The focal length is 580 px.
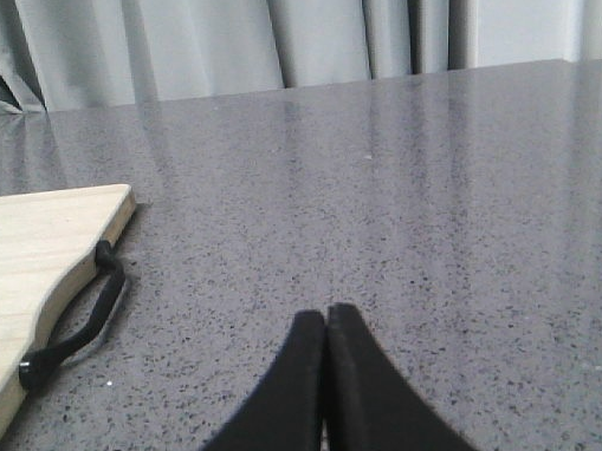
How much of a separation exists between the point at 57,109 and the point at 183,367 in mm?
567

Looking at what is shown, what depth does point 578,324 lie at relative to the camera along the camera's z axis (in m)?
0.256

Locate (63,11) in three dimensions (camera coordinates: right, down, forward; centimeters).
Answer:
(-27.8, -25.2, 68.5)

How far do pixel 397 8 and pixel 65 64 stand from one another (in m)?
0.408

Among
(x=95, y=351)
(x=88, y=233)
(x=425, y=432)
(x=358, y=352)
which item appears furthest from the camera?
(x=88, y=233)

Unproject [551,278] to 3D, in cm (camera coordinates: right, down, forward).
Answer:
(12.7, 2.7, 29.0)

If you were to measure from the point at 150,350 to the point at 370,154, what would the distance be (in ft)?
0.883

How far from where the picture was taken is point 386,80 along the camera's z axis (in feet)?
2.318

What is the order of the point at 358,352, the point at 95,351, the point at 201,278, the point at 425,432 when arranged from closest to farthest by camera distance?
the point at 425,432
the point at 358,352
the point at 95,351
the point at 201,278

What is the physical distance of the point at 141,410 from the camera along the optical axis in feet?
0.786

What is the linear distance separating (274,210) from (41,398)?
189mm

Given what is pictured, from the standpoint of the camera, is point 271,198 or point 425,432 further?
point 271,198

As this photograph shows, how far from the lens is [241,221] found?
15.33 inches

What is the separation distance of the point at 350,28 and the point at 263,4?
109 mm

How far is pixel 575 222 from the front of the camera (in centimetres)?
33.8

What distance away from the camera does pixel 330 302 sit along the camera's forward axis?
29.2cm

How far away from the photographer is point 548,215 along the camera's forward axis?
1.145 feet

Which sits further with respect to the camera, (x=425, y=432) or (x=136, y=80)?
(x=136, y=80)

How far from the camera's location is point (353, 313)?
11.2cm

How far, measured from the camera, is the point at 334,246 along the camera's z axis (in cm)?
34.4

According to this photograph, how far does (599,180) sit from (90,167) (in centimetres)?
41.4

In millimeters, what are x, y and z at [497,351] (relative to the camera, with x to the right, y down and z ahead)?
(83, 53, 247)

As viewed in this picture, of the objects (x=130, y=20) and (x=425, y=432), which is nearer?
(x=425, y=432)
